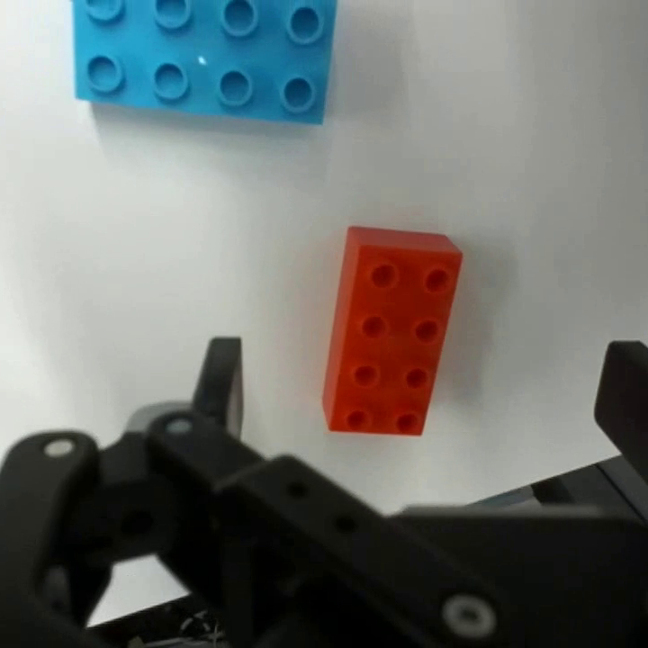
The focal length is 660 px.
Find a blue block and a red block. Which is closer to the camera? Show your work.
Blue block: pixel (204, 56), depth ≈ 17.5 cm
Red block: pixel (394, 337), depth ≈ 20.8 cm
Comparison: 17.5 < 20.8
Answer: blue block
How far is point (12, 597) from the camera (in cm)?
7.8
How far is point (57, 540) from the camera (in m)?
0.088
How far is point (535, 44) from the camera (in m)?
0.197
